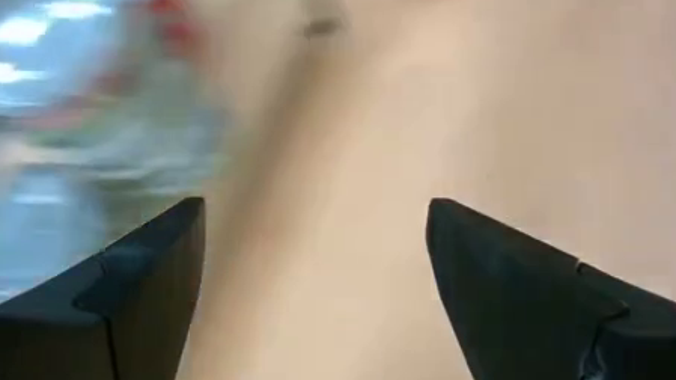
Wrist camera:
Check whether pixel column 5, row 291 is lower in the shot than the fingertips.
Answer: yes
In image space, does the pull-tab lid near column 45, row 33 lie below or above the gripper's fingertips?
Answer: above
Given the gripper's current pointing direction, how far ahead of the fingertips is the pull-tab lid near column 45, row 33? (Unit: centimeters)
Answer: 12.2cm
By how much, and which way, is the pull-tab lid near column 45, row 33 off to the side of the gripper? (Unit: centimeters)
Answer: left 10.9cm
